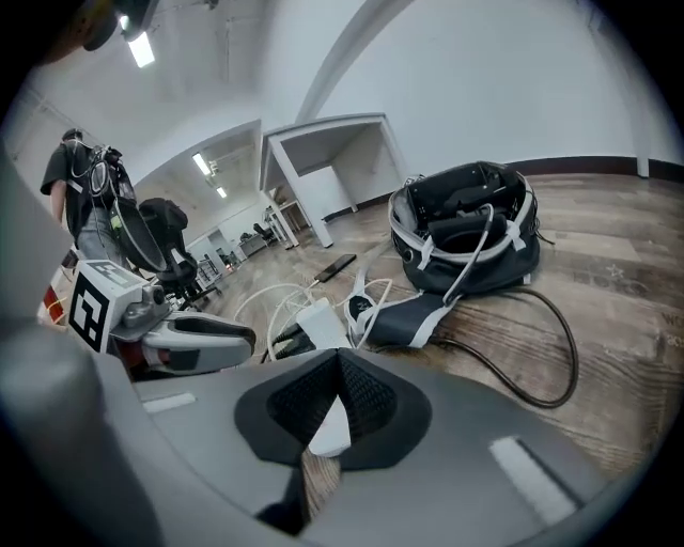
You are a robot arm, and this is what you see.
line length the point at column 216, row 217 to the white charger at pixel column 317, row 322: 667.3cm.
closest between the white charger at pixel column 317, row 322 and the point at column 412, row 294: The white charger at pixel column 317, row 322.
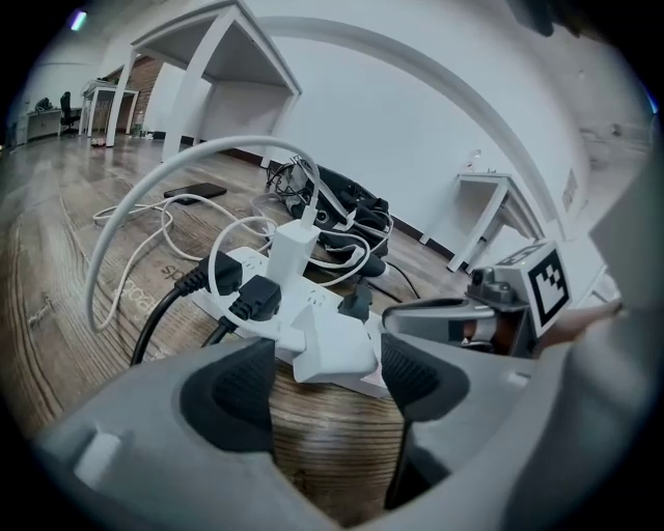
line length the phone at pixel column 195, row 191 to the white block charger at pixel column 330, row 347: 46.7cm.
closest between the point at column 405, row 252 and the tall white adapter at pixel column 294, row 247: The tall white adapter at pixel column 294, row 247.
